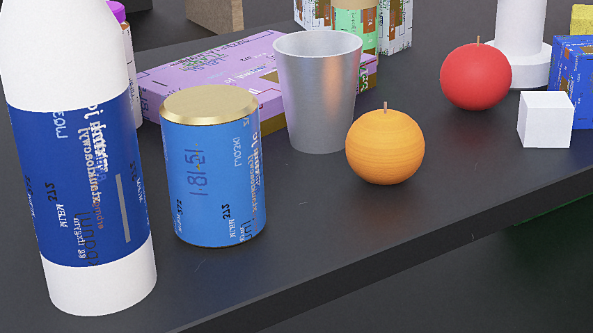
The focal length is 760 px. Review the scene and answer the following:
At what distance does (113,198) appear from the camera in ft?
1.594

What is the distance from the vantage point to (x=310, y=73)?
68.0cm

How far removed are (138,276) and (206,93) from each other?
0.148 meters

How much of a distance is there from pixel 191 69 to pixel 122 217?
377 mm

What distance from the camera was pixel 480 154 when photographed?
0.714 metres

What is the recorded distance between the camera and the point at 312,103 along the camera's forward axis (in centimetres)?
69.7

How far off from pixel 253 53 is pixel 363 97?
142 mm

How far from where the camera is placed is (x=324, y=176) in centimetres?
68.6

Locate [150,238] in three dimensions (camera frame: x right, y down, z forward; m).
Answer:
(-0.103, 0.050, 0.536)

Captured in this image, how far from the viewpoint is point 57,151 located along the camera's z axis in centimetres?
46.0

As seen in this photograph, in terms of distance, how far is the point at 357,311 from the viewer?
1.670 metres

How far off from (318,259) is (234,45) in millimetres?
423

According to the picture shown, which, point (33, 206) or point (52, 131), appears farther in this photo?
point (33, 206)

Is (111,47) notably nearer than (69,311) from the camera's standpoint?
Yes

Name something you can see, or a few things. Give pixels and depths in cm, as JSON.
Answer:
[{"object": "block", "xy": [545, 119], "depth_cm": 70.8}, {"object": "cup", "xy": [318, 87], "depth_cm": 68.8}, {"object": "can", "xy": [214, 165], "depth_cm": 54.8}]

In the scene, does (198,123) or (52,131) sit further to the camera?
(198,123)

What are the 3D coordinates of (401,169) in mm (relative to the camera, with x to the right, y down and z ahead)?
(88, 2, 637)

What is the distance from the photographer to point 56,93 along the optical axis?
44.4 centimetres
